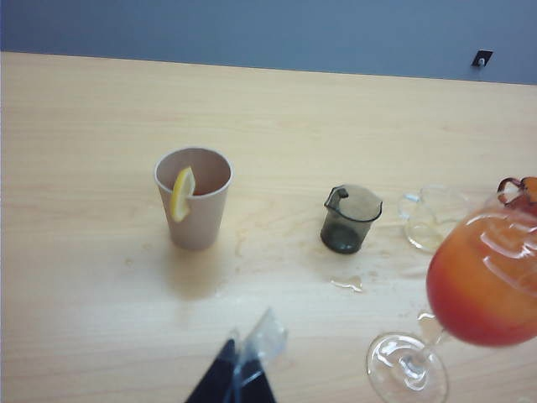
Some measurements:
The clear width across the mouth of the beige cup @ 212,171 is 7 cm.
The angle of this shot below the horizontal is 44 deg.
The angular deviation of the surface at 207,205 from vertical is 9 deg.
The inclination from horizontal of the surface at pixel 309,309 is 0 deg.
